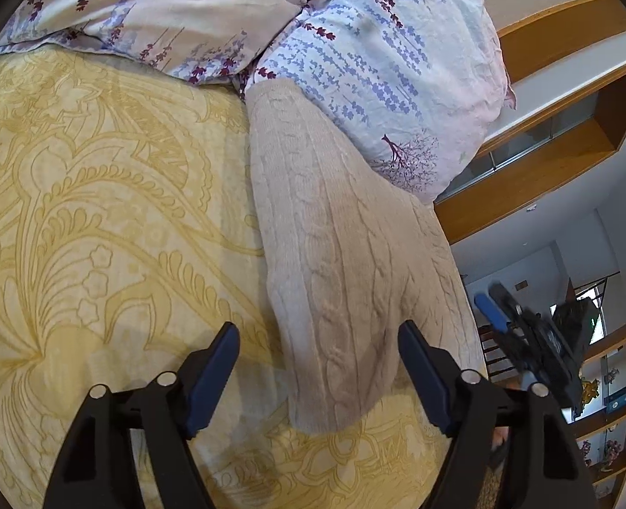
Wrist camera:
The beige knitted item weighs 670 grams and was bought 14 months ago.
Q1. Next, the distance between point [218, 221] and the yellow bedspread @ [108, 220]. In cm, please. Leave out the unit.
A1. 6.5

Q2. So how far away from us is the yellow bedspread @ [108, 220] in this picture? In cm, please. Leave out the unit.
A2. 9.6

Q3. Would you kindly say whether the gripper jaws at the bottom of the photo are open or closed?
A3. Open

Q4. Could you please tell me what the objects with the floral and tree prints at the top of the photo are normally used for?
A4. Resting the head while sleeping

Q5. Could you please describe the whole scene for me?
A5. A beige cable-knit item lies on a yellow patterned bedspread, next to pillows with purple, blue and red floral and tree prints. Black gripper jaws reach in from the bottom of the view. On the right there are wooden-edged surfaces, a pale room beyond and another dark gripper-like device.

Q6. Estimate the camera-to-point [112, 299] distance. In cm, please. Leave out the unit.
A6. 8.6

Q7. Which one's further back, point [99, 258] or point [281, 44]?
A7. point [281, 44]

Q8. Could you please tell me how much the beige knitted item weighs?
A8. The beige knitted item weighs 670 grams.

